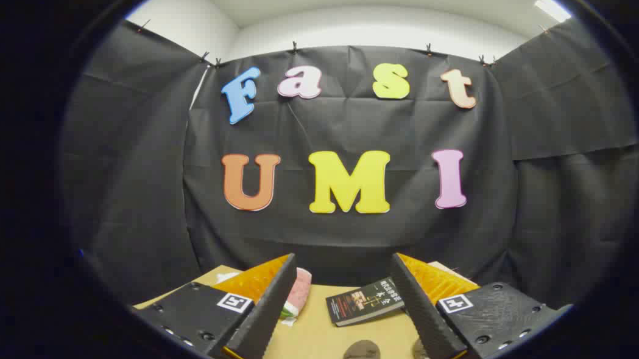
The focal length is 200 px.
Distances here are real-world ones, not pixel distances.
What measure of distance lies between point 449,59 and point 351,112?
30.61 inches

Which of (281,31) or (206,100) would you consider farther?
(281,31)

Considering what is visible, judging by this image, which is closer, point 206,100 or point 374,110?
point 374,110

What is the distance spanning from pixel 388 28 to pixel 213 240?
1964 mm

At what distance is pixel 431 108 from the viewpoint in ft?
2.540

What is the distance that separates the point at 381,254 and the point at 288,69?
47.09 inches

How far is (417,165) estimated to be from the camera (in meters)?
0.786

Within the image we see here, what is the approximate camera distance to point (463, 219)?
2.382 feet

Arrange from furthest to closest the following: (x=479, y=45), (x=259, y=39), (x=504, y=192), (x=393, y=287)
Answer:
(x=259, y=39), (x=479, y=45), (x=504, y=192), (x=393, y=287)

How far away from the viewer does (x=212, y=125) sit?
1.002 m

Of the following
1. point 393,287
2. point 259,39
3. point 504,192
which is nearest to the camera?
point 393,287

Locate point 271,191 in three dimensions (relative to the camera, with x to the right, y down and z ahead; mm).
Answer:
(-229, 65, 909)

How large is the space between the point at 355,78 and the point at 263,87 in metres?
0.515

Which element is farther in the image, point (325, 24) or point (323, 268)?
point (325, 24)

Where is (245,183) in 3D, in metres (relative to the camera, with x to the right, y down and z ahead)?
(-0.372, 0.027, 0.938)

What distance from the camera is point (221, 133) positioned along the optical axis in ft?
3.273

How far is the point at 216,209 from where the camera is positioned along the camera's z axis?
37.33 inches

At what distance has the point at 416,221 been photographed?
770 mm

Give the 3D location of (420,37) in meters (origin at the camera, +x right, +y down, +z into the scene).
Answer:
(0.647, -1.139, 0.862)

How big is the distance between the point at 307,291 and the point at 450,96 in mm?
1224

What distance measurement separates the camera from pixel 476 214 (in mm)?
711

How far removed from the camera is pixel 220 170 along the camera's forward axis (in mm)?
977

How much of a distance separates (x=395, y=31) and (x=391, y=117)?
0.902 metres
